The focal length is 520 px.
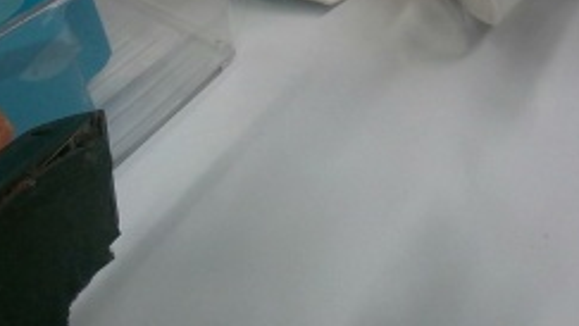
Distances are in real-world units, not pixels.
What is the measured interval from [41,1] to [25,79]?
0.95 inches

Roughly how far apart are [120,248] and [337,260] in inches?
2.99

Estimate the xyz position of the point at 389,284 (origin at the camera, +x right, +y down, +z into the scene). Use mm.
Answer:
(34, 41, 178)

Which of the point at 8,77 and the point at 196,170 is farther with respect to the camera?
the point at 196,170

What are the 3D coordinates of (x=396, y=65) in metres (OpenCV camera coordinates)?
(0.052, -0.047, 0.244)

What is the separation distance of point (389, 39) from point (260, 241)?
0.128 m

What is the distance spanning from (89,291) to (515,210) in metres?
0.155

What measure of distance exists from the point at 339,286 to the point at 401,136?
0.073m

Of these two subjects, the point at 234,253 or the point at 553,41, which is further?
the point at 553,41

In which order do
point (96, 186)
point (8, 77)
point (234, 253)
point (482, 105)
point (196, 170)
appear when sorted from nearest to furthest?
1. point (96, 186)
2. point (8, 77)
3. point (234, 253)
4. point (196, 170)
5. point (482, 105)

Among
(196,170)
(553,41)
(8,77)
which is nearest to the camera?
(8,77)

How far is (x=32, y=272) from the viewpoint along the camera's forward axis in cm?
7.0

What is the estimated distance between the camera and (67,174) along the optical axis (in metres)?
0.076

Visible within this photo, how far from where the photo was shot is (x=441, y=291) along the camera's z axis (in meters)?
0.177

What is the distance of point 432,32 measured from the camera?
260mm

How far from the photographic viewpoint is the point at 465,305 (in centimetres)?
17.4

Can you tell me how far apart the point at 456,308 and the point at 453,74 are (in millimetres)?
115

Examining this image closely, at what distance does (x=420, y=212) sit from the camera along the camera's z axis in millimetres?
195

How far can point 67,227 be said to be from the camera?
7.7 cm

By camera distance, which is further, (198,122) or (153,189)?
(198,122)

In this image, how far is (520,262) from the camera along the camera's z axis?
183mm

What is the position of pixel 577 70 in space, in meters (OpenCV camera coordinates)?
(0.142, -0.045, 0.244)

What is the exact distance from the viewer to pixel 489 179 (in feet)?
0.671
